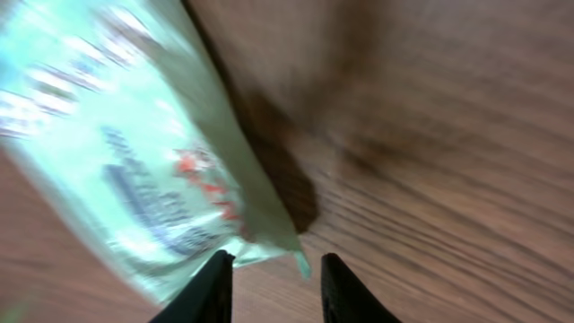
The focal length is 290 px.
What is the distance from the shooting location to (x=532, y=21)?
0.075 meters

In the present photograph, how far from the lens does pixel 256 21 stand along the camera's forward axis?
0.088m

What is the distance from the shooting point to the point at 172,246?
0.337 feet

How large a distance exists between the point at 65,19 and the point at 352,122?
0.087 m

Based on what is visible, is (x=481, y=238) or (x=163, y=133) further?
(x=481, y=238)

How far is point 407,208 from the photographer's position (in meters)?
0.110

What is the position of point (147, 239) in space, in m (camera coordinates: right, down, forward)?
(-0.048, 0.028, 0.102)

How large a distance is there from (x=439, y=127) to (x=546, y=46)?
0.107 ft

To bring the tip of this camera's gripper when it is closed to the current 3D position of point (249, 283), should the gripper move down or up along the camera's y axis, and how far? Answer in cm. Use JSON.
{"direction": "down", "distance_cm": 3.0}

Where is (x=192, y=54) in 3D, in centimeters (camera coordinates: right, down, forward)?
(-2.7, -3.0, 8.4)

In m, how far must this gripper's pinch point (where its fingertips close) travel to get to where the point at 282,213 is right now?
0.024

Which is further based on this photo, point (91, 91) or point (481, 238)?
point (481, 238)

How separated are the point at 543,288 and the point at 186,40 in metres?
0.162

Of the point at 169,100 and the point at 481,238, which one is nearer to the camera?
the point at 169,100

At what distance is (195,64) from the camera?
0.084 meters

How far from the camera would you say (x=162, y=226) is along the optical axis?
99 mm

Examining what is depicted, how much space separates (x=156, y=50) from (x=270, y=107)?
0.128 ft

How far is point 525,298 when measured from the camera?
121 millimetres

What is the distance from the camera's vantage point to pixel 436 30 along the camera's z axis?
0.263 feet

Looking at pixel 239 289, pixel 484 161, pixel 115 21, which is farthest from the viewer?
pixel 239 289

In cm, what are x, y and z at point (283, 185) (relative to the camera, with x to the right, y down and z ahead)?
(0.0, 1.0, 11.6)

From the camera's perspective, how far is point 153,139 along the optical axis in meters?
0.087

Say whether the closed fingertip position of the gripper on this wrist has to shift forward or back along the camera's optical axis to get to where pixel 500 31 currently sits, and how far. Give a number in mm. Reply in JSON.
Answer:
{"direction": "back", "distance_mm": 17}

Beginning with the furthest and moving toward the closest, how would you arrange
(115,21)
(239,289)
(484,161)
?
(239,289) > (484,161) > (115,21)

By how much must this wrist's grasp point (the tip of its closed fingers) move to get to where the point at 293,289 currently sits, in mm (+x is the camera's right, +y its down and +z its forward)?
(5, 31, 52)

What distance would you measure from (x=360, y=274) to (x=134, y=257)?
0.310 ft
